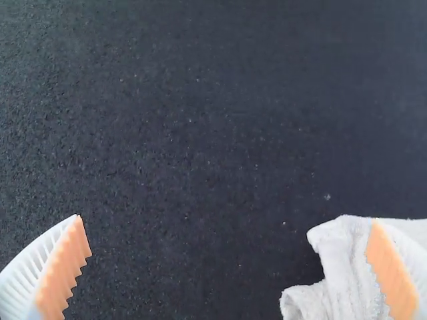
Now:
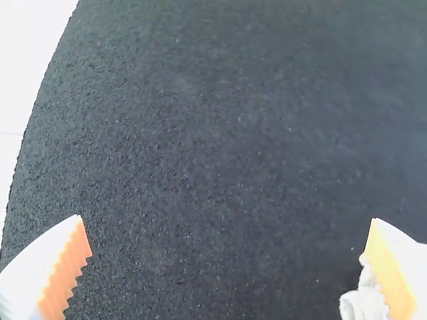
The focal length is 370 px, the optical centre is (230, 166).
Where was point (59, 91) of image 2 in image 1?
out of view
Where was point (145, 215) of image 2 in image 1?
[33, 198]
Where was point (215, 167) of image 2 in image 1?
[106, 134]
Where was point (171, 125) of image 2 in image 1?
[60, 91]
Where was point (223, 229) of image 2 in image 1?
[116, 207]
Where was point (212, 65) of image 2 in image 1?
[109, 18]
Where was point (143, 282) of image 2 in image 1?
hidden
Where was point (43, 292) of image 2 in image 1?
on the gripper
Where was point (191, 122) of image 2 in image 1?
[82, 85]
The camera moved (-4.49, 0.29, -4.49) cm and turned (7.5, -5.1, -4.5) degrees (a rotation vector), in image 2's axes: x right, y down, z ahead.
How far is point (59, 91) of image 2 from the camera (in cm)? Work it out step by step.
Same point in image 1: out of view, so can't triangulate
Depth by eye ≈ 26.9 cm
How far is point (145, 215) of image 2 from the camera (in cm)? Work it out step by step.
Same point in image 1: (33, 198)
Lens distortion: too large to triangulate
Depth by eye ≈ 24.1 cm
